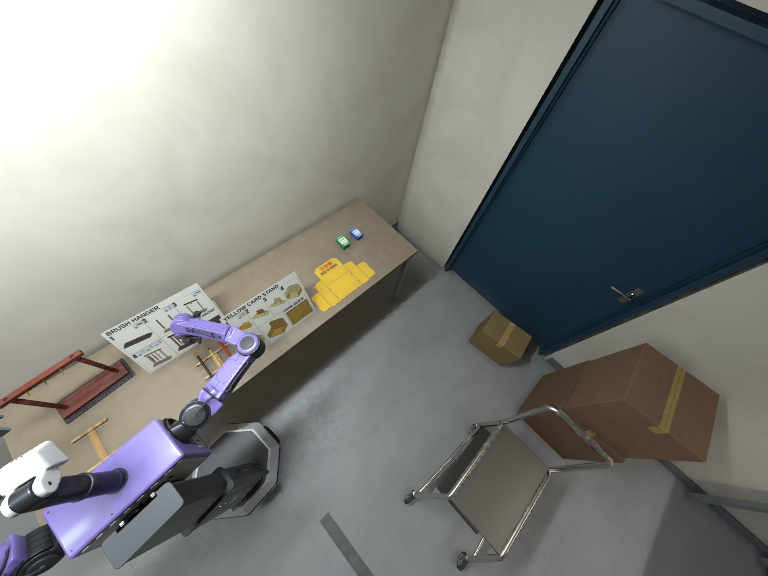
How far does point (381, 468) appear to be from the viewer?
2.03 meters

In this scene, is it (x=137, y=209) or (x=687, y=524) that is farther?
(x=687, y=524)

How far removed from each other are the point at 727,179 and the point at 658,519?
2.42m

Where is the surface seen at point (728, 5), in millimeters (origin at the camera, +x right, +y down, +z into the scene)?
(1216, -997, 1004)

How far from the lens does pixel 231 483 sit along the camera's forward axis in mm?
1222

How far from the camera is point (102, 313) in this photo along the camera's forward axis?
1.34 metres

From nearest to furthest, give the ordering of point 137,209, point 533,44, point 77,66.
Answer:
point 77,66 → point 137,209 → point 533,44

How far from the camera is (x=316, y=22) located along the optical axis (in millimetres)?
1114

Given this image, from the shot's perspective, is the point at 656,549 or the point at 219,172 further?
the point at 656,549

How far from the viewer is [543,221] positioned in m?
1.91

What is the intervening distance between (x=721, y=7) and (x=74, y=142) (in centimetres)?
217.3

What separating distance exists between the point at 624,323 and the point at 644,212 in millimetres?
755

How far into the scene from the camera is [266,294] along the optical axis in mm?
1449

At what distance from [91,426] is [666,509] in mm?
3709

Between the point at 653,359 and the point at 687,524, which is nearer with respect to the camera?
the point at 653,359

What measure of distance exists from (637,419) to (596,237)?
1.02 meters

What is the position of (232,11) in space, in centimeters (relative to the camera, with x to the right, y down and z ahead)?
(-48.8, -89.1, 91.7)

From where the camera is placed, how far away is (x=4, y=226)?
89.0 cm

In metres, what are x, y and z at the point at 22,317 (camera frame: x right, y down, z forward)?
(-1.406, 0.115, 1.106)

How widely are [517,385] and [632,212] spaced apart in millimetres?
1558

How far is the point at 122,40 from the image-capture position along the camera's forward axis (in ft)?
2.61

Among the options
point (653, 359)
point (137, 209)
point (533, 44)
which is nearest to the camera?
point (137, 209)

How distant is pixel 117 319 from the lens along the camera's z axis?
1417 millimetres
